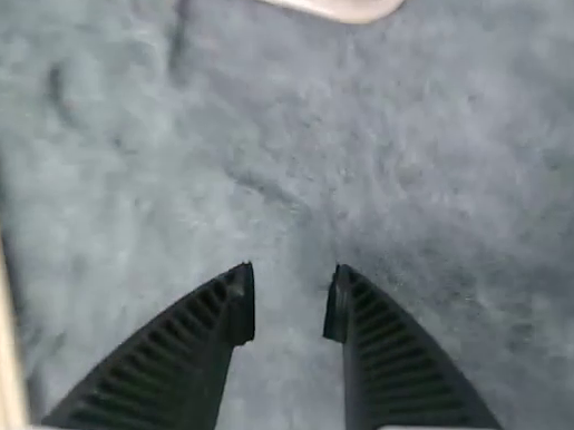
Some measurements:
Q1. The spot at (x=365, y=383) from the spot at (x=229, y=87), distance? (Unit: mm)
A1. About 113 mm

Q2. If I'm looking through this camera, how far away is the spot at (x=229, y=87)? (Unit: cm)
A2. About 17.0 cm

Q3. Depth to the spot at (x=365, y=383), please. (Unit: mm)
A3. About 91 mm

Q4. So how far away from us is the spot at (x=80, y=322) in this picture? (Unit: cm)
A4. About 16.2 cm

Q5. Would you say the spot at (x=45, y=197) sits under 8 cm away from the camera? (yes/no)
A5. No

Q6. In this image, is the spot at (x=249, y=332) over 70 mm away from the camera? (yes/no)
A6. Yes

